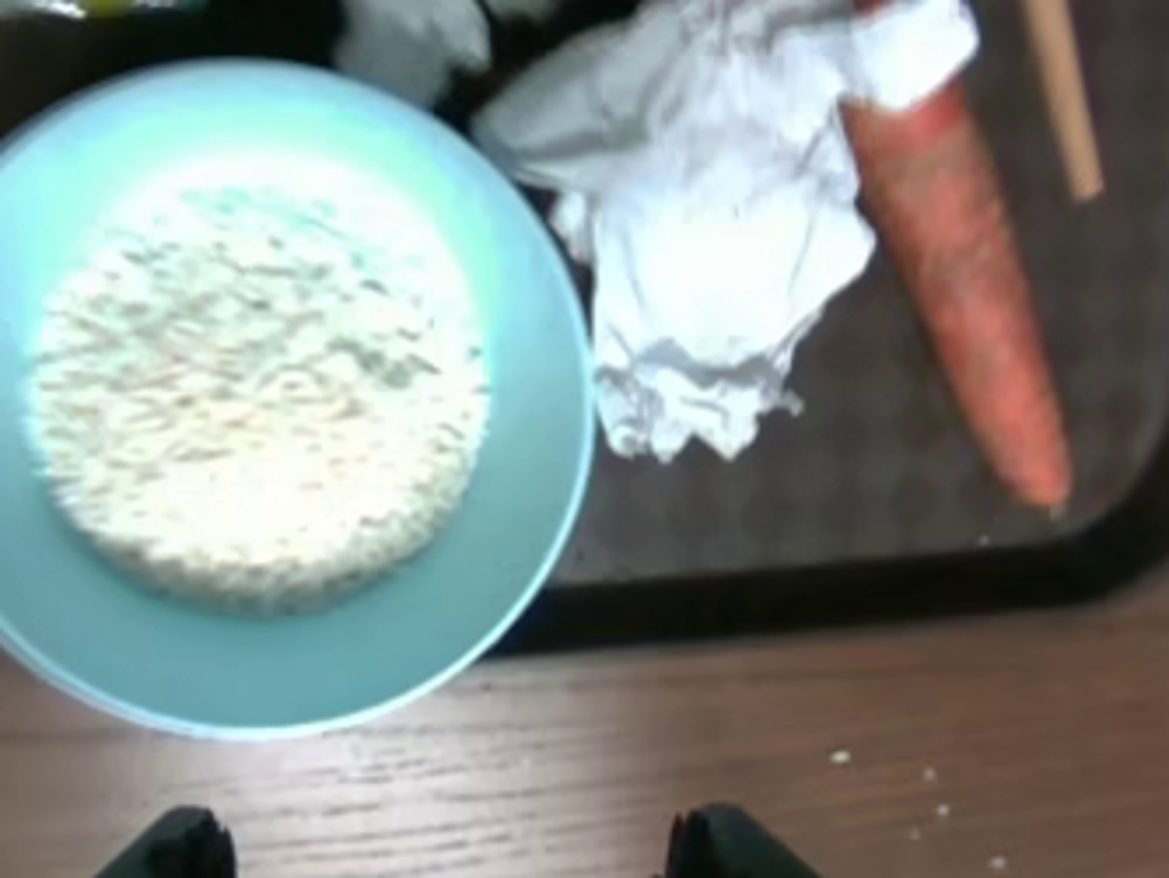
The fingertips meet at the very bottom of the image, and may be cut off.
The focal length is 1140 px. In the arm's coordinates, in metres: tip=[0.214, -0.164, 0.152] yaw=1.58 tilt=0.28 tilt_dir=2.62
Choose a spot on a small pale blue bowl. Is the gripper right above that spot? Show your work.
Small pale blue bowl: at (204, 673)
Going straight down, the gripper lands at: (337, 481)
Offset right in the picture ≈ -0.026 m
Offset up in the picture ≈ -0.033 m
Picture right, in the arm's axes = (cos(yaw), sin(yaw)) = (cos(1.58), sin(1.58)) = (-0.009, 1.000)
Picture up, in the arm's axes = (-sin(yaw), cos(yaw)) = (-1.000, -0.009)
Move = offset right × picture right + offset up × picture up = -0.026 × (-0.009, 1.000) + (-0.033) × (-1.000, -0.009) = (0.033, -0.026) m
Goal = tip + move = (0.214, -0.164) + (0.033, -0.026) = (0.247, -0.190) m
Length of the move = √(0.033² + (-0.026)²) = 0.042 m
Lined up (within 0.02 m)? 0.042 ≥ 0.02, so no
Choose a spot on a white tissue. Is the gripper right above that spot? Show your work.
White tissue: at (670, 117)
Going straight down, the gripper lands at: (337, 481)
Offset right in the picture ≈ 0.060 m
Offset up in the picture ≈ 0.071 m
Picture right, in the arm's axes = (cos(yaw), sin(yaw)) = (cos(1.58), sin(1.58)) = (-0.009, 1.000)
Picture up, in the arm's axes = (-sin(yaw), cos(yaw)) = (-1.000, -0.009)
Move = offset right × picture right + offset up × picture up = 0.060 × (-0.009, 1.000) + 0.071 × (-1.000, -0.009) = (-0.072, 0.059) m
Goal = tip + move = (0.214, -0.164) + (-0.072, 0.059) = (0.142, -0.105) m
Length of the move = √((-0.072)² + 0.059²) = 0.093 m
Lined up (within 0.02 m)? 0.093 ≥ 0.02, so no
